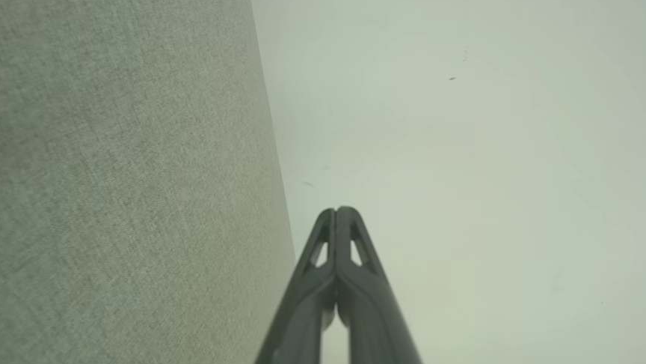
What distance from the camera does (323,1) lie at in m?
0.435

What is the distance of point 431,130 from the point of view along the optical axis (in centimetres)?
47.4

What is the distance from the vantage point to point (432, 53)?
0.427 m

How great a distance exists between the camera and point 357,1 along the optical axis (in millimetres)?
423

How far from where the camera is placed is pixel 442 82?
442 mm

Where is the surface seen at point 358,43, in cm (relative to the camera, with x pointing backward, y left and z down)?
(-43.6, -4.2, -16.3)

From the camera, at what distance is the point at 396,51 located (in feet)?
1.407

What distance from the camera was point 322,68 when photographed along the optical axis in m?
0.461

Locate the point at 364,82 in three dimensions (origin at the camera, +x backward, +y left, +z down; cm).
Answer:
(-45.3, -5.2, -12.1)

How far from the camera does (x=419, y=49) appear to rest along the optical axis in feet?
1.396

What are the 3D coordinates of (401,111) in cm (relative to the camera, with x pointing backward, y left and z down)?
(-46.2, -9.9, -8.8)

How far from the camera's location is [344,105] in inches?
18.69
